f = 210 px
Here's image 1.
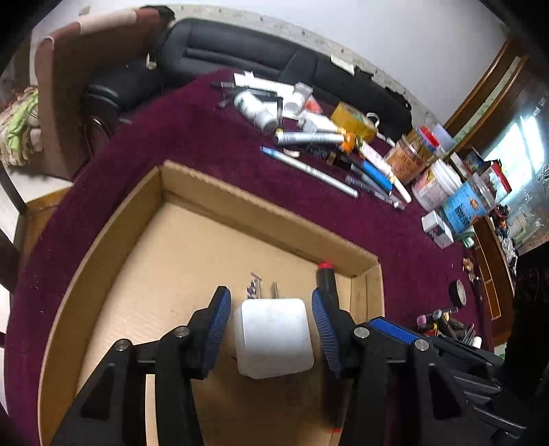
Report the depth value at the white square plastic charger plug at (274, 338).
12.1 cm
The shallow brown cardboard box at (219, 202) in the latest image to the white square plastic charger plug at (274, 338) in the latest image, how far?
10.5 cm
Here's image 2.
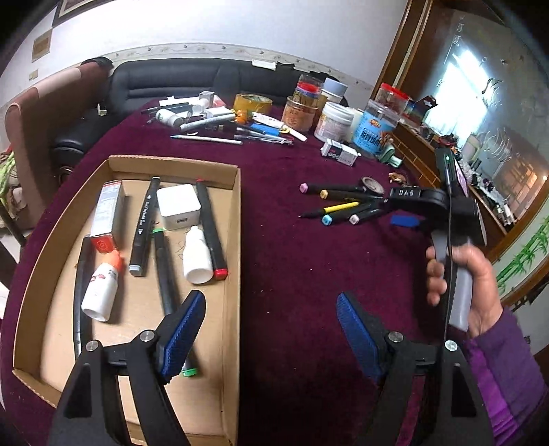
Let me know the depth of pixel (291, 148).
43.1 cm
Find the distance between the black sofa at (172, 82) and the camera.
100.6 cm
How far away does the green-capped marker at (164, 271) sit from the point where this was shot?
17.2 cm
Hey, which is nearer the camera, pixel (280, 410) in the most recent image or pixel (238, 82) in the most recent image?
pixel (280, 410) in the most recent image
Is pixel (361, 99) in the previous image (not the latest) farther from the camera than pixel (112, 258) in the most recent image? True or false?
true
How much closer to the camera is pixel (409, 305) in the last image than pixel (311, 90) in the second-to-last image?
12.3 cm
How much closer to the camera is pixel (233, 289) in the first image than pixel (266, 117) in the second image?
33.9 cm
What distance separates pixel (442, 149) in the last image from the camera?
18.7 cm
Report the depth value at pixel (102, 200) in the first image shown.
13.6 cm
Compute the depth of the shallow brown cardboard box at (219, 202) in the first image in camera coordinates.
15.6 cm
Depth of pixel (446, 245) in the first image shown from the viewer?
32.5 cm
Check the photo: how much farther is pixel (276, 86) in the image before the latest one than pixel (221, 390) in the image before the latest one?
27.0 cm
